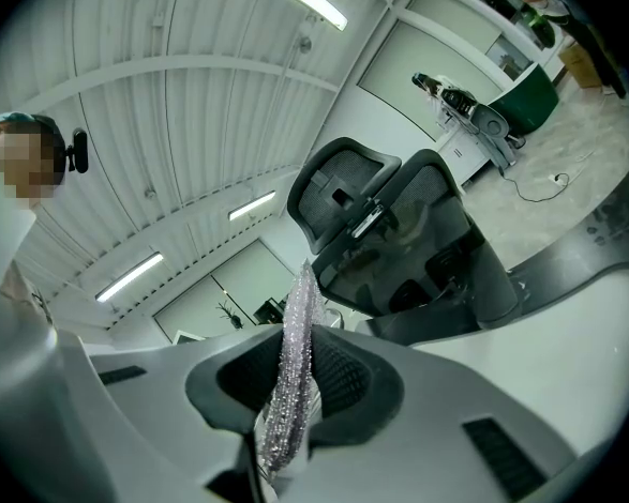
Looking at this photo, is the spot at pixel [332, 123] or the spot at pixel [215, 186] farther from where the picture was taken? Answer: the spot at pixel [332, 123]
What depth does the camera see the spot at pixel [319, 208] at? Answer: 0.42 m
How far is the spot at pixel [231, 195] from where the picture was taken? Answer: 2.49 m
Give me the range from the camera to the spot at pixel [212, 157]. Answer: 1.75 m
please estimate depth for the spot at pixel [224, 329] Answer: 3.27 m
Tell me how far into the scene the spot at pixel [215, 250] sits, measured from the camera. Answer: 3.75 m
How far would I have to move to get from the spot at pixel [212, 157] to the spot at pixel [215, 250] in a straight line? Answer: 2.65 m
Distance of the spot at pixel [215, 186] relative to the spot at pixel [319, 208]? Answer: 2.59 m
